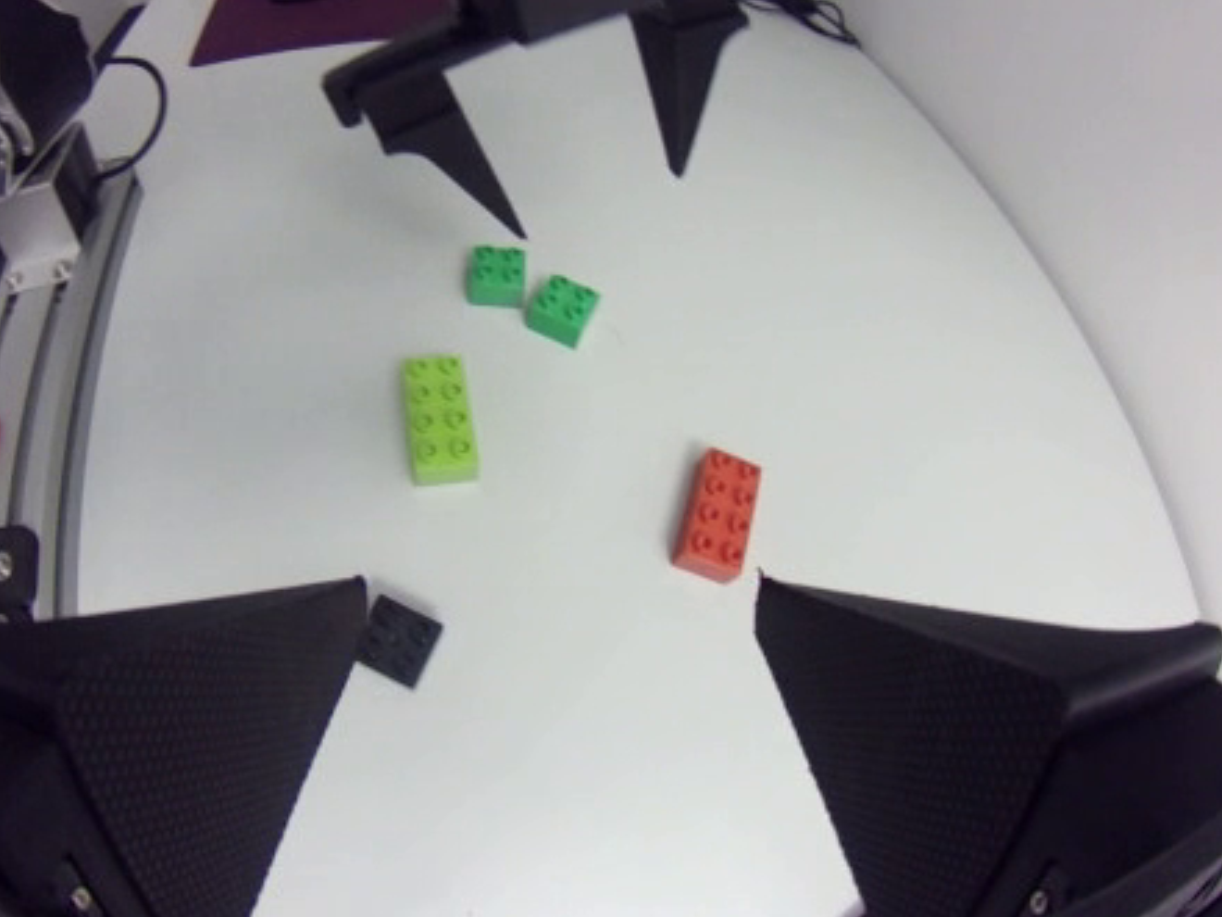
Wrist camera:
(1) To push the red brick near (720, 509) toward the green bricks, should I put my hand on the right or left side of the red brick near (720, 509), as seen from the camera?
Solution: Right
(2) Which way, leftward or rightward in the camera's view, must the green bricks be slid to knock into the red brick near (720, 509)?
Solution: Rightward
